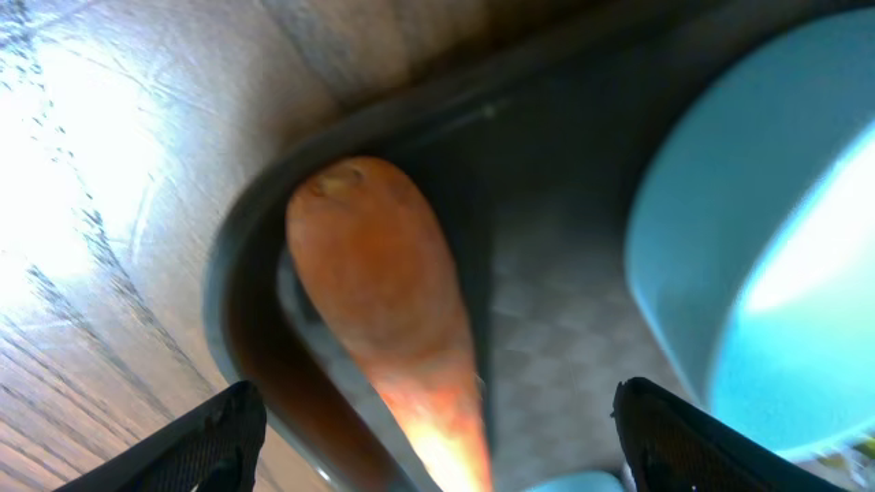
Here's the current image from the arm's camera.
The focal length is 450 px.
How far in front of the end effector tip, along its axis, is the black tray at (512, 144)?
3.3cm
In this camera frame, is the carrot above or below where the gripper is pointing, i.e. should it move up or down?
up
To point the jaws dead-on at the black tray, how much should they move horizontally and vertically in the end effector's frame?
right: 1.7cm, up: 4.8cm
Should the end effector go left or right so it's aligned with the carrot?
left
